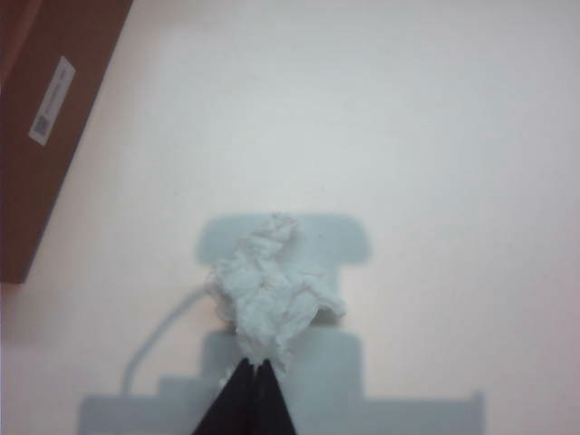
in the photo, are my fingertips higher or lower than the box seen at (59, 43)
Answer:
In the photo, the fingertips appear lower than the box seen at (59, 43).
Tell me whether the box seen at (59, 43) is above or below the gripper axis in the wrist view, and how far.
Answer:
Estimate: 5.0 centimetres up.
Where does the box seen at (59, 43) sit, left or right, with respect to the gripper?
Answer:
Left.
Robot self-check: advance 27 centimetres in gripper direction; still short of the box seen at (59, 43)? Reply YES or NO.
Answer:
NO
